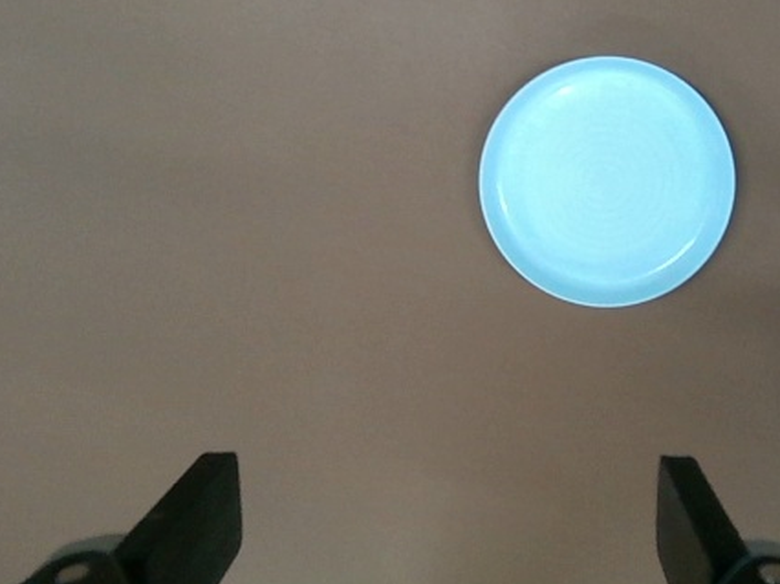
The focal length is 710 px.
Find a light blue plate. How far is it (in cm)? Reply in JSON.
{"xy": [606, 173], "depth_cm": 53.1}
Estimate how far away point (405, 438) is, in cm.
62.1
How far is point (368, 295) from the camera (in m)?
0.600
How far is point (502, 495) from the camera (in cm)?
61.3
